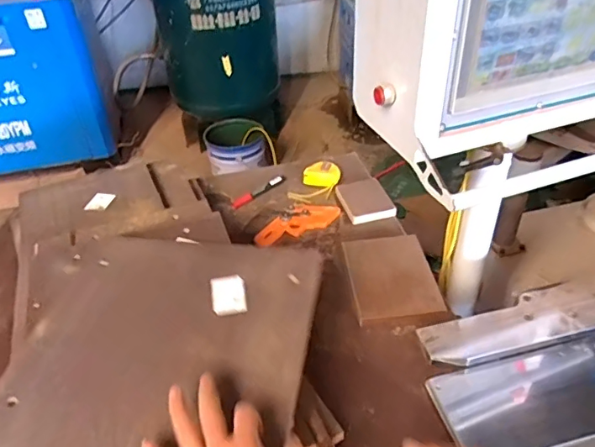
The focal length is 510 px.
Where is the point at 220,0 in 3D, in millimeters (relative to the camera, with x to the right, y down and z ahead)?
(-364, -1057, 2415)

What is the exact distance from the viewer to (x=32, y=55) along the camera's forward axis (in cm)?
241.1

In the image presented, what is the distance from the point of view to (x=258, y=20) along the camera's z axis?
8.338ft

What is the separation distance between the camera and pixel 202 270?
2.409ft

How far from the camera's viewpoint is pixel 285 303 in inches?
26.80

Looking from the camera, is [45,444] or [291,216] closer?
[45,444]

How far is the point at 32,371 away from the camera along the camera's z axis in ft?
2.01

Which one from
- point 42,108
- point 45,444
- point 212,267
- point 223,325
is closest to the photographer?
point 45,444

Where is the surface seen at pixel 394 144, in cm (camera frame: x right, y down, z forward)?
(13.5, -10.9, 70.9)

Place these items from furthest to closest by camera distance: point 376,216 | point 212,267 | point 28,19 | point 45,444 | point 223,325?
1. point 28,19
2. point 376,216
3. point 212,267
4. point 223,325
5. point 45,444

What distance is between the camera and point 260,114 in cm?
283.6

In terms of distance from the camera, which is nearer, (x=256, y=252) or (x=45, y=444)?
(x=45, y=444)

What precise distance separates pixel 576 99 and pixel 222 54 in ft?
6.79

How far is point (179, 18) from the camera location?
246.8cm

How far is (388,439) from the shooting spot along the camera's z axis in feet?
2.19

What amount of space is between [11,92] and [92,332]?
2.27 m

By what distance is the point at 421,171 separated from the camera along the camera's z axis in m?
0.67

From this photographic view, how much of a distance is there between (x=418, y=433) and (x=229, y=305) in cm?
30.2

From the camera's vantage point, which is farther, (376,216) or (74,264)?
(376,216)

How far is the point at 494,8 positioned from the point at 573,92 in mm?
217

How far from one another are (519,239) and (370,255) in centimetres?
67.7

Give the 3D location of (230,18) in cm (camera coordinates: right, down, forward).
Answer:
(-32.2, -98.7, 245.9)

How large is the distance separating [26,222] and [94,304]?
1.190 feet
